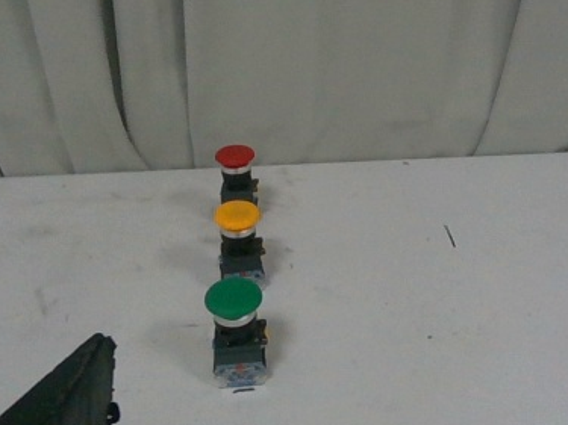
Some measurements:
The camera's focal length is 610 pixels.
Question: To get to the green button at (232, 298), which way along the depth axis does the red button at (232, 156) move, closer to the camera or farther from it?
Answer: closer

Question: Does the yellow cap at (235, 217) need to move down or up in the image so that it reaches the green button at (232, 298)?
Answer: down

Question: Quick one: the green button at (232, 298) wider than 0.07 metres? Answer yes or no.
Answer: no

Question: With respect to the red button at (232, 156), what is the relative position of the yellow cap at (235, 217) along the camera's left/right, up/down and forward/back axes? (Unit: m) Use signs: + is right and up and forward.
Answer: [0.012, -0.056, -0.095]

